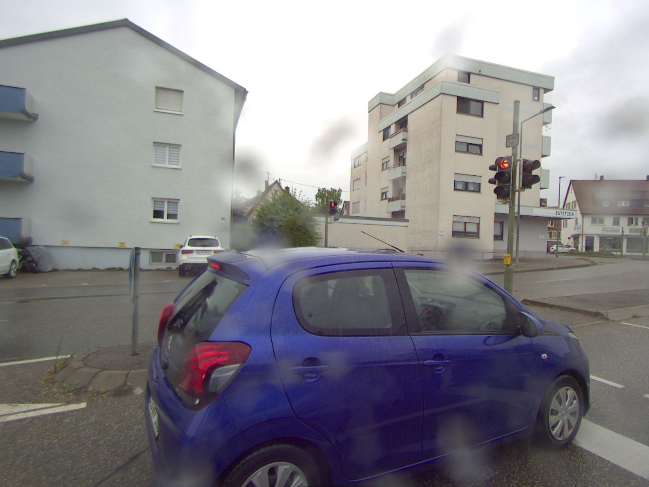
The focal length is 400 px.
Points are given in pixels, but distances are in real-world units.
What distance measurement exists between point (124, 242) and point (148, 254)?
1206 millimetres

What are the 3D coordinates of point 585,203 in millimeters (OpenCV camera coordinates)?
(44695, -6547, 66666)

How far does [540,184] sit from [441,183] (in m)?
12.0

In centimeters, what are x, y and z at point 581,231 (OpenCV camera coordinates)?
(4375, -191, 6635)

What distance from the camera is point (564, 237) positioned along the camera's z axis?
72.8 meters

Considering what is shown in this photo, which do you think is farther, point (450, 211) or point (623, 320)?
point (450, 211)

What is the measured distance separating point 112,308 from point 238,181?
46.4 meters

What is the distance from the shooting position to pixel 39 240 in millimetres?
18523

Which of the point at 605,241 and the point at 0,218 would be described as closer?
the point at 0,218

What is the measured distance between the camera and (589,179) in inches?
2754

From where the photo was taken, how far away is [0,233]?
17.1m

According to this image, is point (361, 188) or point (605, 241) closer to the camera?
point (361, 188)

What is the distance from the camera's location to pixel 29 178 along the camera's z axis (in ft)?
60.1

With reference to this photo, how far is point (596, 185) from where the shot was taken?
226ft

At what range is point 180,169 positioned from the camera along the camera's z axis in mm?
20270

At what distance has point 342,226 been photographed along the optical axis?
1983 centimetres

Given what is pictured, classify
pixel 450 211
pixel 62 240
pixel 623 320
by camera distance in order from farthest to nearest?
pixel 450 211 → pixel 62 240 → pixel 623 320

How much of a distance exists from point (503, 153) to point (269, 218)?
11.9 meters

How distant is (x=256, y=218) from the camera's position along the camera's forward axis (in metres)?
18.3

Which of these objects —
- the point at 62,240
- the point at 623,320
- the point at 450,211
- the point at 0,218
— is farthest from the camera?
the point at 450,211

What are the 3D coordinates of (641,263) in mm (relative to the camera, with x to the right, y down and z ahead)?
(10628, 651, 12952)

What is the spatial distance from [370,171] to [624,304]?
109 feet

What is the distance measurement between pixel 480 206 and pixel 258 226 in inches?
756
